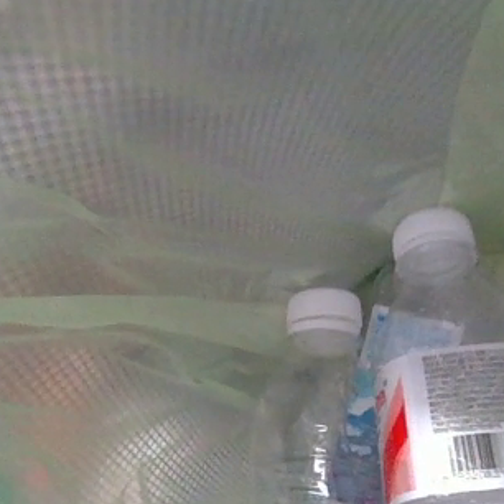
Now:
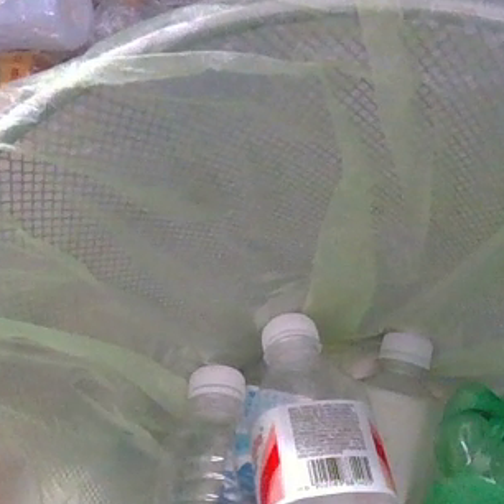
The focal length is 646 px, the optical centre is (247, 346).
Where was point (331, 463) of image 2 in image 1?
[484, 442]
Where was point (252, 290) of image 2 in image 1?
[363, 193]
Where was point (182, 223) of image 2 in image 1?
[226, 111]
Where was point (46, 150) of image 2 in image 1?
out of view
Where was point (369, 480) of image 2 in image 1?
out of view
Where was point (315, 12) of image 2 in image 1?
out of view
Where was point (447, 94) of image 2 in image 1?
out of view
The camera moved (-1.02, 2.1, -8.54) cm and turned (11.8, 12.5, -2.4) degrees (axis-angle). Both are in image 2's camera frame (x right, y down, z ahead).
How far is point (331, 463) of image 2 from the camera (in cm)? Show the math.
Match in image 1: (484, 442)
Lens distortion: small
Corrected for the turn = (484, 442) rotated by (-11.8, -12.5, 2.4) degrees = (335, 583)
Parallax in y = 583 − 463 = 120 px
Pixels from centre = 583 − 346 = 237 px
Depth = (focal length × move down − pixels from centre × move ahead) / parallax = (646 × 2.1 − 237 × (-8.54)) / 120 = (1356.6 − (-2023.98)) / 120 = 3380.58 / 120 = 28.2 cm
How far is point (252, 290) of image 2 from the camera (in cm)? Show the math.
Match in image 1: (363, 193)
Lens distortion: small
Corrected for the turn = (363, 193) rotated by (-11.8, -12.5, 2.4) degrees = (223, 332)
Parallax in y = 332 − 290 = 42 px
Pixels from centre = 332 − 346 = -14 px
Depth = (focal length × move down − pixels from centre × move ahead) / parallax = (646 × 2.1 − (-14) × (-8.54)) / 42 = (1356.6 − 119.56) / 42 = 1237.04 / 42 = 29.5 cm
